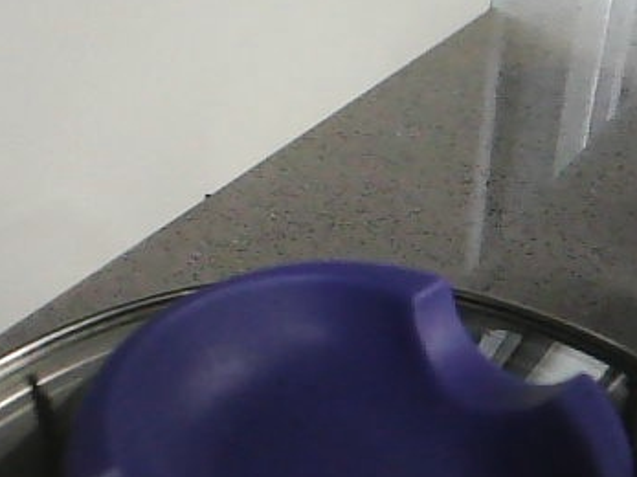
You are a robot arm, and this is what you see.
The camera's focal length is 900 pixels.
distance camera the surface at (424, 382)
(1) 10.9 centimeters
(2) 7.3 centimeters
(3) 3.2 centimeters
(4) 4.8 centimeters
(1) 10.9 centimeters
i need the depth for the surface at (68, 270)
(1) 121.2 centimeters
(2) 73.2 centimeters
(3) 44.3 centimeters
(3) 44.3 centimeters
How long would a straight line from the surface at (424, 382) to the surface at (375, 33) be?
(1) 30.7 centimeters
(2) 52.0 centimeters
(2) 52.0 centimeters
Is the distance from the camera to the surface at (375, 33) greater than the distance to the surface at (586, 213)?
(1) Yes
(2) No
(1) Yes
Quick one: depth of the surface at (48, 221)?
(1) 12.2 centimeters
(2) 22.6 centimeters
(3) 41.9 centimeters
(3) 41.9 centimeters
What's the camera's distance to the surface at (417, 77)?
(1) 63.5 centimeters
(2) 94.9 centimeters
(1) 63.5 centimeters
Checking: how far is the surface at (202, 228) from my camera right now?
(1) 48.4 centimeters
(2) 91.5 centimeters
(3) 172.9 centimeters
(1) 48.4 centimeters
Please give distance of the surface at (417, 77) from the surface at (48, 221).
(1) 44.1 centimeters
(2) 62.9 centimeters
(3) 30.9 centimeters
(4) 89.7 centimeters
(3) 30.9 centimeters
